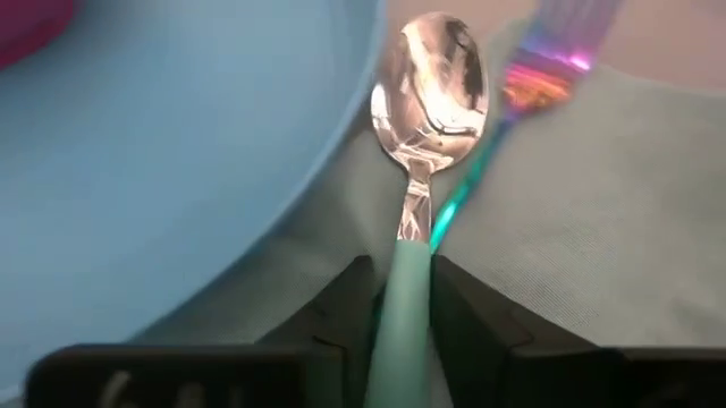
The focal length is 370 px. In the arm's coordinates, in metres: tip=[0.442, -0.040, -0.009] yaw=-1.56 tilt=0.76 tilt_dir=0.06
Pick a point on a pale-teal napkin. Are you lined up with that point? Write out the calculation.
Pale-teal napkin: at (590, 193)
Where the gripper would land if lowered vertically: (400, 269)
Gap right in the picture ≈ 0.061 m
Gap up in the picture ≈ 0.024 m
Picture right, in the arm's axes = (cos(yaw), sin(yaw)) = (cos(-1.56), sin(-1.56)) = (0.011, -1.000)
Picture up, in the arm's axes = (-sin(yaw), cos(yaw)) = (1.000, 0.011)
Move = gap right · picture right + gap up · picture up = 0.061 · (0.011, -1.000) + 0.024 · (1.000, 0.011) = (0.025, -0.061) m
New position = tip + move = (0.442, -0.040) + (0.025, -0.061) = (0.467, -0.101) m
Length of the move = √(0.025² + (-0.061)²) = 0.066 m
Lined up (within 0.02 m)? 0.066 ≥ 0.02, so no
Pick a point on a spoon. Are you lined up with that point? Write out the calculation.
Spoon: at (431, 79)
Where the gripper would land if lowered vertically: (400, 269)
Gap right in the picture ≈ 0.011 m
Gap up in the picture ≈ 0.057 m
Picture right, in the arm's axes = (cos(yaw), sin(yaw)) = (cos(-1.56), sin(-1.56)) = (0.011, -1.000)
Picture up, in the arm's axes = (-sin(yaw), cos(yaw)) = (1.000, 0.011)
Move = gap right · picture right + gap up · picture up = 0.011 · (0.011, -1.000) + 0.057 · (1.000, 0.011) = (0.057, -0.010) m
New position = tip + move = (0.442, -0.040) + (0.057, -0.010) = (0.499, -0.050) m
Length of the move = √(0.057² + (-0.010)²) = 0.058 m
Lined up (within 0.02 m)? 0.058 ≥ 0.02, so no
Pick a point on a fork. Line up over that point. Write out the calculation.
Fork: at (545, 51)
Where the gripper would land if lowered vertically: (400, 269)
Gap right in the picture ≈ 0.054 m
Gap up in the picture ≈ 0.077 m
Picture right, in the arm's axes = (cos(yaw), sin(yaw)) = (cos(-1.56), sin(-1.56)) = (0.011, -1.000)
Picture up, in the arm's axes = (-sin(yaw), cos(yaw)) = (1.000, 0.011)
Move = gap right · picture right + gap up · picture up = 0.054 · (0.011, -1.000) + 0.077 · (1.000, 0.011) = (0.078, -0.053) m
New position = tip + move = (0.442, -0.040) + (0.078, -0.053) = (0.520, -0.093) m
Length of the move = √(0.078² + (-0.053)²) = 0.094 m
Already lined up (within 0.02 m)? 0.094 ≥ 0.02, so no
